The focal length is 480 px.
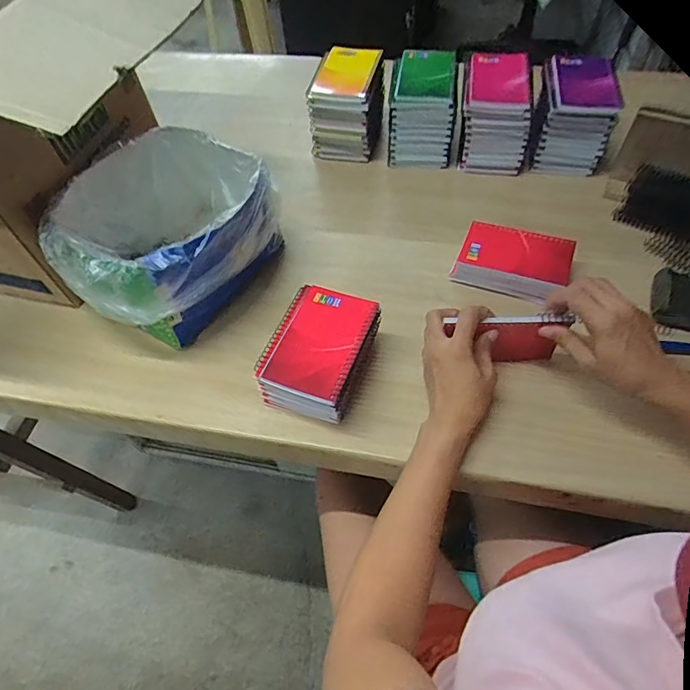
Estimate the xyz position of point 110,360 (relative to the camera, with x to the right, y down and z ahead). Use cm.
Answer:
(-30.2, 2.0, 62.1)

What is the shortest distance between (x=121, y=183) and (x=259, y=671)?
1.220 meters

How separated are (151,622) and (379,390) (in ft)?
3.921

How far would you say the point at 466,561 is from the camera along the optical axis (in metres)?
1.027

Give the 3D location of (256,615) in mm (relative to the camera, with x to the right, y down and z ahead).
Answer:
(-239, 729, 1296)

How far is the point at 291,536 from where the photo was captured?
1418 millimetres

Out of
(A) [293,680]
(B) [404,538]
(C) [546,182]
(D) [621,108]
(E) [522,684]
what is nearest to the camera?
(E) [522,684]

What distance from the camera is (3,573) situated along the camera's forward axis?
1422mm

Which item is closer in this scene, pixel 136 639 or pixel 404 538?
pixel 404 538

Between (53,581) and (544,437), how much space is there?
1.486 m

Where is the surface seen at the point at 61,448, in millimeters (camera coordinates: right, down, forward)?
(-819, 301, 1393)

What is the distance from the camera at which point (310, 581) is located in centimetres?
133.7

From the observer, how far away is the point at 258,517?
1452 millimetres

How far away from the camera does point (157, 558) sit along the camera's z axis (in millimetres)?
1415

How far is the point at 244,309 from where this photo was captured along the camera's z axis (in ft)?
2.144

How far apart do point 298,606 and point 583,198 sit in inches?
47.31

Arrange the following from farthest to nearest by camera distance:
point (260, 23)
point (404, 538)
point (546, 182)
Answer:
point (260, 23)
point (546, 182)
point (404, 538)

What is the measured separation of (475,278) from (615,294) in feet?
0.652

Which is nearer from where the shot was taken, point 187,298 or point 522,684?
point 522,684

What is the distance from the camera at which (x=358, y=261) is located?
2.337 ft

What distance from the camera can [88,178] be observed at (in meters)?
0.629

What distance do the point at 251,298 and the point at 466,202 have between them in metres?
0.388

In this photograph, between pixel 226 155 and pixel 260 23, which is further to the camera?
pixel 260 23
